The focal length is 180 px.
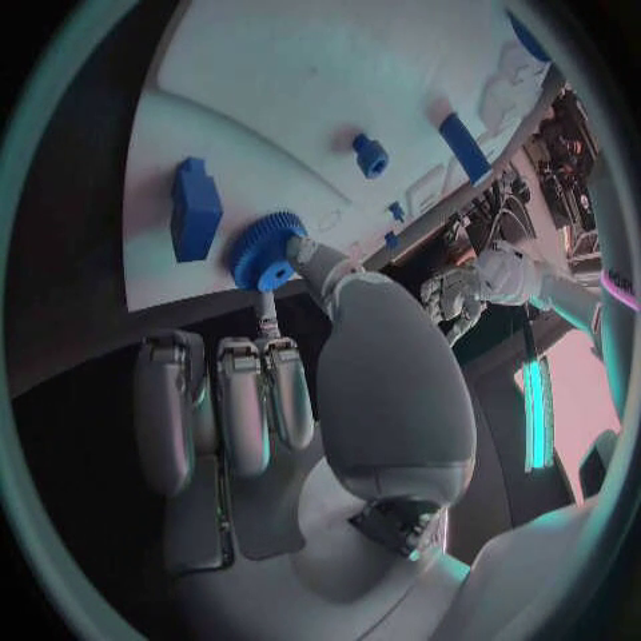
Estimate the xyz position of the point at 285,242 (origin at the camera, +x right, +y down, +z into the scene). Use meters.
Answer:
(-0.020, -0.041, 0.114)

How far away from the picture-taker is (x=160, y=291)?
0.093 meters

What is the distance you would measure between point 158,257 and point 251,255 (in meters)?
0.056

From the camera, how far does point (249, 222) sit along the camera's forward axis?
0.098 metres

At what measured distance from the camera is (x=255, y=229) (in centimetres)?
10.1

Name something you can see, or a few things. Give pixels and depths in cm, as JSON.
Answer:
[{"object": "toothed gear", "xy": [267, 249], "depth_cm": 11.0}]

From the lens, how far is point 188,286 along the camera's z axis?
0.110 m

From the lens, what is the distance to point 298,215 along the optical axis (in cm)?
12.0

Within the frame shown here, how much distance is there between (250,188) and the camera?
7.7cm

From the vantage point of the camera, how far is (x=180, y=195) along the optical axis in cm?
4.3

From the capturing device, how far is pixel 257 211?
0.308 ft

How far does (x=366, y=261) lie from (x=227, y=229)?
35.6cm

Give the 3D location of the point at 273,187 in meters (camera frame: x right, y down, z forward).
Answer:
(-0.023, -0.057, 0.085)
